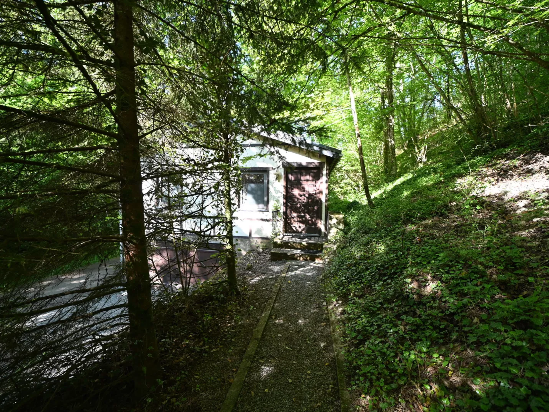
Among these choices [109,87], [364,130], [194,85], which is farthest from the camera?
[364,130]

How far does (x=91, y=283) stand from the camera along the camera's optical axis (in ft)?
9.06

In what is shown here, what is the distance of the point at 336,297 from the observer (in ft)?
16.2

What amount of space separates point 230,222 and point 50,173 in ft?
10.4

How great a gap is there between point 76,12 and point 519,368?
6.25 meters

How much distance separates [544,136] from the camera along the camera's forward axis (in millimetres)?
6068

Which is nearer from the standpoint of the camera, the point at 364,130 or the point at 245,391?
the point at 245,391

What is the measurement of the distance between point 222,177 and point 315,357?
3309 millimetres

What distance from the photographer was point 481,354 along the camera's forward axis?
2232 millimetres

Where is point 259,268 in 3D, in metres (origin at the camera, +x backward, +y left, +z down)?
(-7.72, 0.51, 2.01)

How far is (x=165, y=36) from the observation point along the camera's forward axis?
328cm

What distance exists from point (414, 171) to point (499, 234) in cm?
799

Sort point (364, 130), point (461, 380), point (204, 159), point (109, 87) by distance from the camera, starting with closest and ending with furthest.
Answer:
point (461, 380), point (109, 87), point (204, 159), point (364, 130)

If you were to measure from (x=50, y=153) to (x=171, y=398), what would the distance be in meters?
3.07

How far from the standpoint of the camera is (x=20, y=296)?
6.19ft

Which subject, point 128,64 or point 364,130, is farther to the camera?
point 364,130

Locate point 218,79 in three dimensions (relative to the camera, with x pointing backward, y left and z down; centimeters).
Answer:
(-314, 74, -165)

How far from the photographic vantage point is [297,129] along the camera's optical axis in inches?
169

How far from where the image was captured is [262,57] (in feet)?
11.7

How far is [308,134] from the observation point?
4553mm

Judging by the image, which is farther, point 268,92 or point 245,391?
point 268,92

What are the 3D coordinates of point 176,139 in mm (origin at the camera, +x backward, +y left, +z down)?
(-3581, 1477, -990)

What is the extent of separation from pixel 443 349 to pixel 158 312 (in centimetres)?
333
